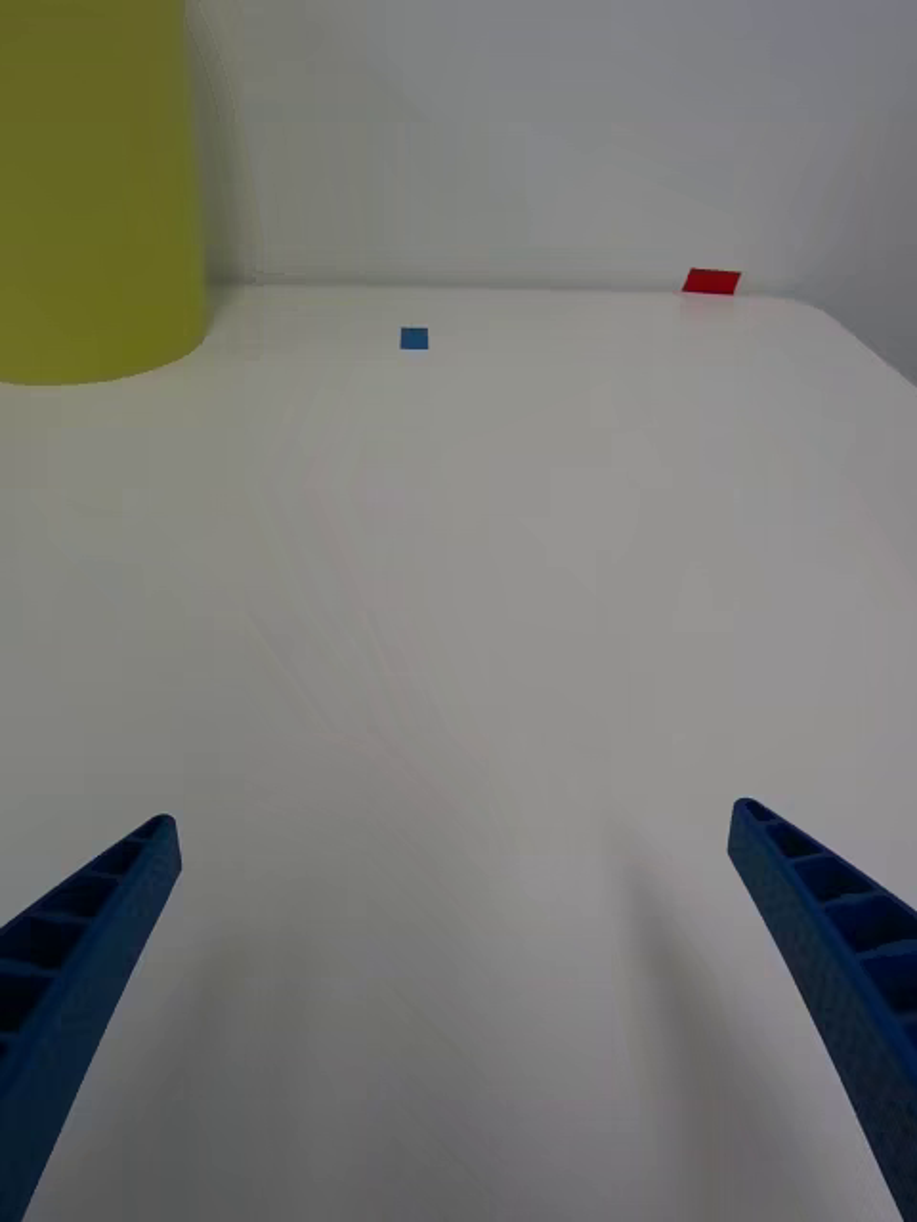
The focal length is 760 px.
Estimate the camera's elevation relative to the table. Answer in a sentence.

It's 20.0 cm up.

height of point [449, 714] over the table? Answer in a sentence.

Its height is 0.0 cm.

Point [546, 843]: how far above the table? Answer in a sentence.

Its height is 0.0 cm.

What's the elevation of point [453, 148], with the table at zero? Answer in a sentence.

It's 9.8 cm up.

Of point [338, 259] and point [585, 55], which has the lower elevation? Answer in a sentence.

It's point [338, 259].

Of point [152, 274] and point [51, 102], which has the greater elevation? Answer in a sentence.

Point [51, 102] is higher.

